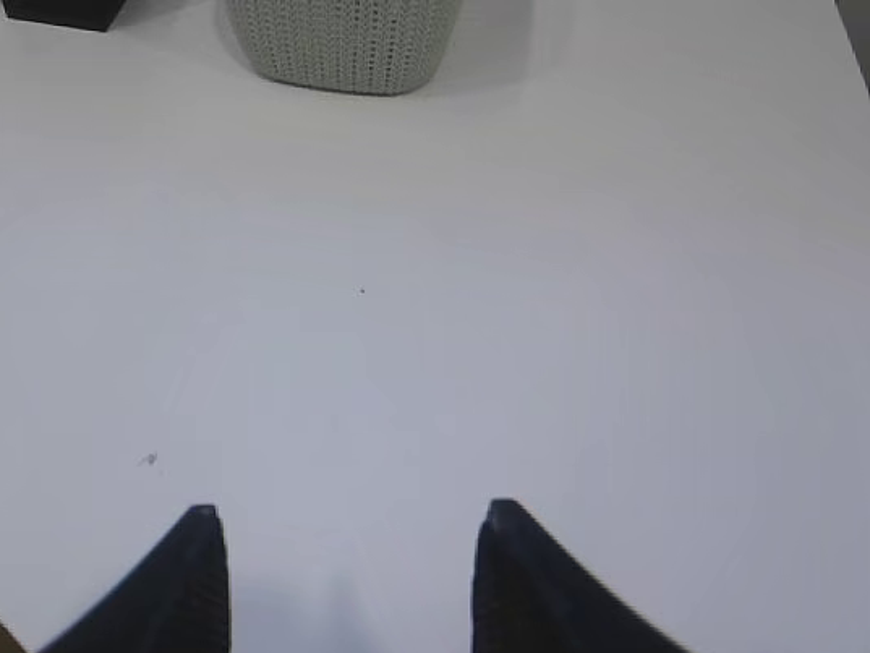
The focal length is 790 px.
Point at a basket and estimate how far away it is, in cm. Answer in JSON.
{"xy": [363, 47], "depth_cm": 47.2}
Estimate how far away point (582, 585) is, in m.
0.091
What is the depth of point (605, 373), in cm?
39.0
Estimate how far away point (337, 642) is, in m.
0.314
